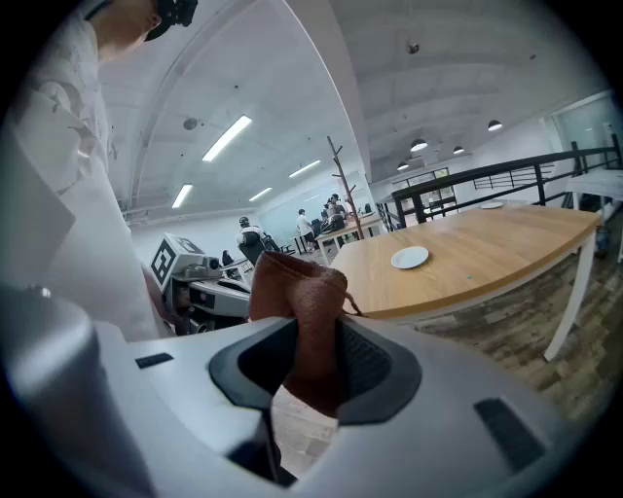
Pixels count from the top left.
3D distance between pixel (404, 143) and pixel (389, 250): 6.31 m.
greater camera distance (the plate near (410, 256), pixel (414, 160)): Pixel (414, 160).
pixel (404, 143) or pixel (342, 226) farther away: Pixel (404, 143).
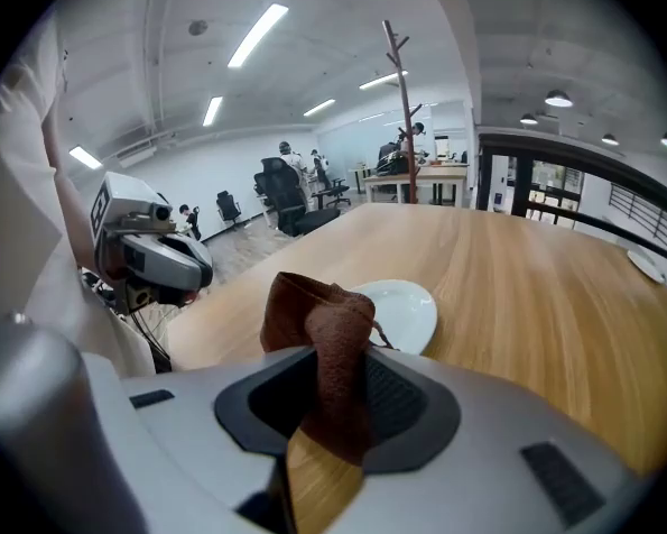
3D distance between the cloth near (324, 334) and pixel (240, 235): 4.80 m.
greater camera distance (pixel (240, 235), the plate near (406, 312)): Pixel (240, 235).
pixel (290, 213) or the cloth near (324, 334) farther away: Pixel (290, 213).
